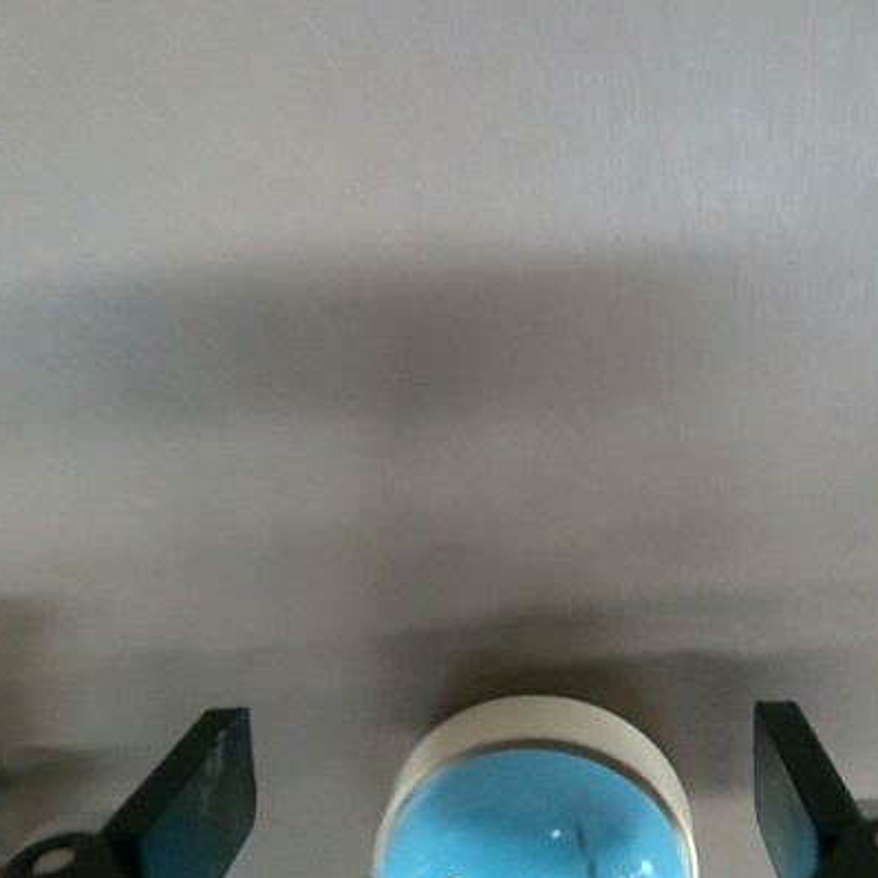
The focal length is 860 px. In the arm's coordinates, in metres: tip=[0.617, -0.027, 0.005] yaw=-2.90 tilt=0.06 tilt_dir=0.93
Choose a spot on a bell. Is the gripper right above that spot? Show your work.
Bell: pixel (537, 846)
Spot straight below the gripper: (502, 720)
Gap right in the image ~ 0.008 m
Gap up in the image ~ -0.013 m
Image right, in the arm's axes = (cos(yaw), sin(yaw)) = (cos(-2.90), sin(-2.90)) = (-0.971, -0.239)
Image up, in the arm's axes = (-sin(yaw), cos(yaw)) = (0.239, -0.971)
Move = gap right * image right + gap up * image up = 0.008 * (-0.971, -0.239) + (-0.013) * (0.239, -0.971) = (-0.011, 0.011) m
Target = tip + move = (0.617, -0.027) + (-0.011, 0.011) = (0.606, -0.016) m
Distance to move = sqrt((-0.011)**2 + 0.011**2) = 0.016 m
Lined up (within 0.02 m)? 0.016 < 0.02, so yes
